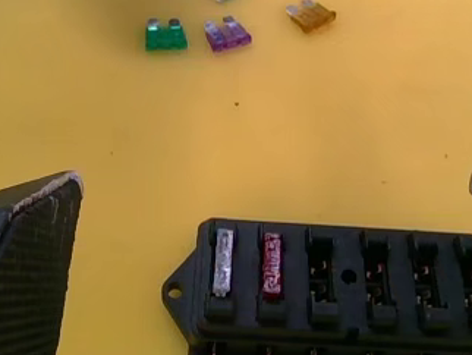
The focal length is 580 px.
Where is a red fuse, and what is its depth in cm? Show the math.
Location: (273, 261)
Endpoints: (271, 233), (271, 299)
Span in the image = 299 - 233 = 66 px
Real span: about 2.2 cm
Distance = focal length * real span / span in the image = 580 * 2.2 / 66 = 19.3 cm
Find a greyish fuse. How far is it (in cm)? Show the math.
Location: (223, 263)
Endpoints: (220, 297), (225, 230)
Span in the image = sqrt((225 - 220)^2 + (297 - 230)^2) = 67 px
Real span: about 2.3 cm
Distance = focal length * real span / span in the image = 580 * 2.3 / 67 = 19.9 cm
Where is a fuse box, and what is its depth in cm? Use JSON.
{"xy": [342, 299], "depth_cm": 18.5}
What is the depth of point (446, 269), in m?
0.196
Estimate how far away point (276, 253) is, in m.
0.188
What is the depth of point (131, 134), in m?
0.250
